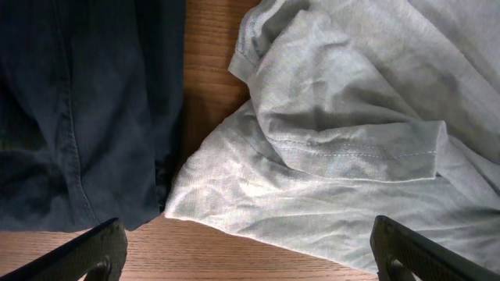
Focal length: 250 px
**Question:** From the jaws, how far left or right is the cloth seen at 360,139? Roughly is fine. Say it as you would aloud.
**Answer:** seven centimetres right

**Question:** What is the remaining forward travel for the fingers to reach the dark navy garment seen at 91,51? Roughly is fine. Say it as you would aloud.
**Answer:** six centimetres

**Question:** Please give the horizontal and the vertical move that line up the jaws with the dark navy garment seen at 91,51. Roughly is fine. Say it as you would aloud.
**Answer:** eight centimetres left; six centimetres up

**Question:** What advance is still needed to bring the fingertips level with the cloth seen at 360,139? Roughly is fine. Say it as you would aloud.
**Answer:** seven centimetres

